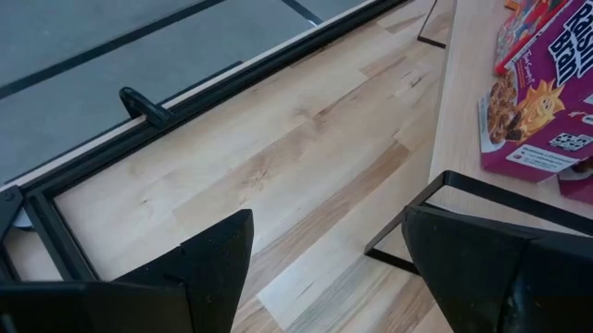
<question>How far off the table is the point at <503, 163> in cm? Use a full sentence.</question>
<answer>Relative to the table, the height of the point at <503, 163> is 16.2 cm.</answer>
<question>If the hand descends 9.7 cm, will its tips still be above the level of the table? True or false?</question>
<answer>True.</answer>
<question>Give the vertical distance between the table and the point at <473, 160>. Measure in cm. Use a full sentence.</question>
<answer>Measured up from the table, the point at <473, 160> is at 14.7 cm.</answer>
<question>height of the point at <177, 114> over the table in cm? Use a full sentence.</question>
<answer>Measured up from the table, the point at <177, 114> is at 1.7 cm.</answer>
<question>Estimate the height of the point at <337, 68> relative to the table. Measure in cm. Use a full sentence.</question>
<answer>Measured up from the table, the point at <337, 68> is at 0.0 cm.</answer>
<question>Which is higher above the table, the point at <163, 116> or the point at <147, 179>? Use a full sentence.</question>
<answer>Of the point at <163, 116> and the point at <147, 179>, the point at <163, 116> is higher.</answer>
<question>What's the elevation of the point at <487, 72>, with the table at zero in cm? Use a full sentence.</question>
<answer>Relative to the table, the height of the point at <487, 72> is 14.7 cm.</answer>
